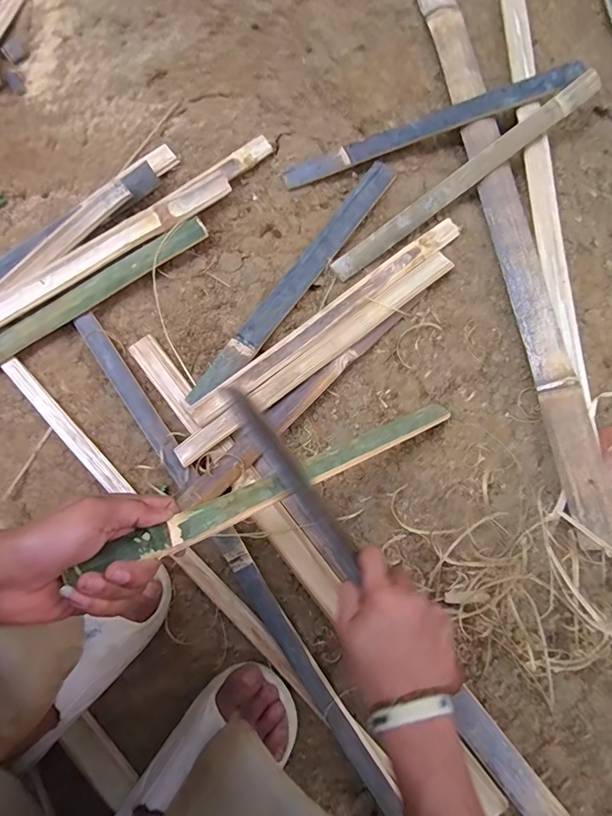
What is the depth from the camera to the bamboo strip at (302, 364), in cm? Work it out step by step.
Edges: (177, 454), (448, 258)
Real span parallel to the image plane ≈ 39.5 cm
Span in the image = sqrt((448 - 177)^2 + (454 - 258)^2) = 334 px
Focal length ≈ 420 px
Depth = focal length * real span / span in the image = 420 * 39.5 / 334 = 49.7 cm
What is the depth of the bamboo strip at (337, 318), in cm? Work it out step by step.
Edges: (196, 422), (458, 227)
Real span parallel to the image plane ≈ 39.7 cm
Span in the image = sqrt((458 - 196)^2 + (422 - 227)^2) = 327 px
Depth = focal length * real span / span in the image = 420 * 39.7 / 327 = 51.0 cm
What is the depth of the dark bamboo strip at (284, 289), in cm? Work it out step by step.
Edges: (387, 166), (192, 404)
Real span parallel to the image plane ≈ 38.8 cm
Span in the image = sqrt((387 - 192)^2 + (404 - 166)^2) = 308 px
Depth = focal length * real span / span in the image = 420 * 38.8 / 308 = 52.9 cm
